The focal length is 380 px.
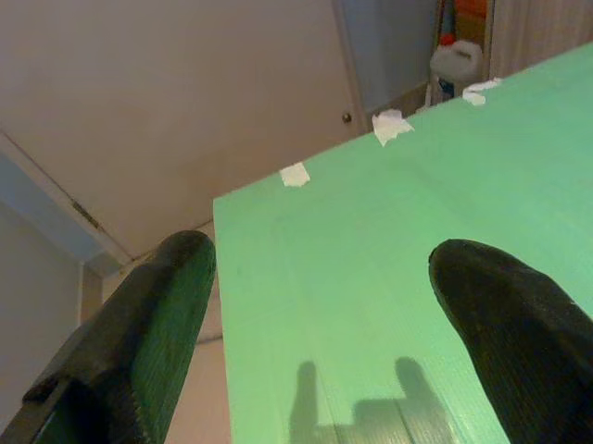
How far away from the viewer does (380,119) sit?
1.652 ft

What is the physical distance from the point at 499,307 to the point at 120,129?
102.4 centimetres

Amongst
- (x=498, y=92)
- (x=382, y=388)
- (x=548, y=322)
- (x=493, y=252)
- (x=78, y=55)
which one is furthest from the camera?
(x=78, y=55)

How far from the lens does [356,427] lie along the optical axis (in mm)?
261

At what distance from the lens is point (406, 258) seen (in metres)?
0.343

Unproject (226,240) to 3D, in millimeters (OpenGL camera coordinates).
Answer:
(-82, -21, -430)

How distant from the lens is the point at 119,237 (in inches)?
44.26

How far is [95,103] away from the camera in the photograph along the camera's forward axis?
0.891 meters

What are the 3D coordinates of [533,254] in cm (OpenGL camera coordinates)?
(19.3, -2.6, -30.7)

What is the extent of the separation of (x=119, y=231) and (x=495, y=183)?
3.410 ft

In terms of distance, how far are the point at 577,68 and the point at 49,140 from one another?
41.22 inches

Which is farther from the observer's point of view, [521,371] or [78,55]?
[78,55]

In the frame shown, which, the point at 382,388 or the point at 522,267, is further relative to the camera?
the point at 382,388

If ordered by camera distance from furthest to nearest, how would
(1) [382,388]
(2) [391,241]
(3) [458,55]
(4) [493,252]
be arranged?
(3) [458,55] → (2) [391,241] → (1) [382,388] → (4) [493,252]

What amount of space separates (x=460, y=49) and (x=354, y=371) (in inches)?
39.33

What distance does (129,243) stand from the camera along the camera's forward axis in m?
1.149

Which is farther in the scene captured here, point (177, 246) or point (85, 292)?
point (85, 292)

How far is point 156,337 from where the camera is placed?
0.216 feet

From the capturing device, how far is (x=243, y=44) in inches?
36.08

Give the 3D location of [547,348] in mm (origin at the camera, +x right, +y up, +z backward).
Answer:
(41, -21, -62)

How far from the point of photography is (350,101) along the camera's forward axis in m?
1.118

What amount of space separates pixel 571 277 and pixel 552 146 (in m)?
0.161

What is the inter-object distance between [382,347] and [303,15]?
0.882m
